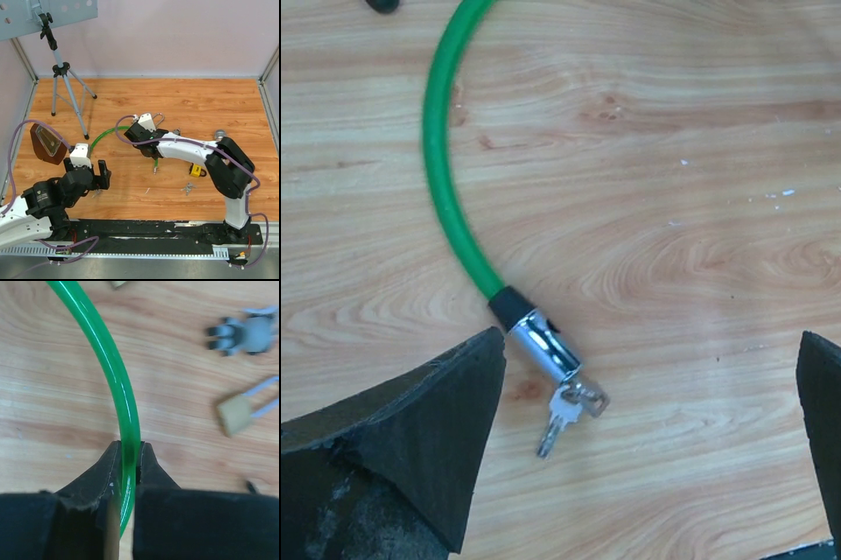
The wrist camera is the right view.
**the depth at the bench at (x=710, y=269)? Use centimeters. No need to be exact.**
29 cm or so.

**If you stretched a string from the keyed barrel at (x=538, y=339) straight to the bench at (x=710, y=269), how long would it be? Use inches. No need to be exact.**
About 4 in, straight-line.

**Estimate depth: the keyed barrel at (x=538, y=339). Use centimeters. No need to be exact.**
Around 27 cm.

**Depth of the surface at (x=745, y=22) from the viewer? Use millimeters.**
I'd estimate 319 mm.

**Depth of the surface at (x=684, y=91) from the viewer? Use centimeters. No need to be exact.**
That's 31 cm.

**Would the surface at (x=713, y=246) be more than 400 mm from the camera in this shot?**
no

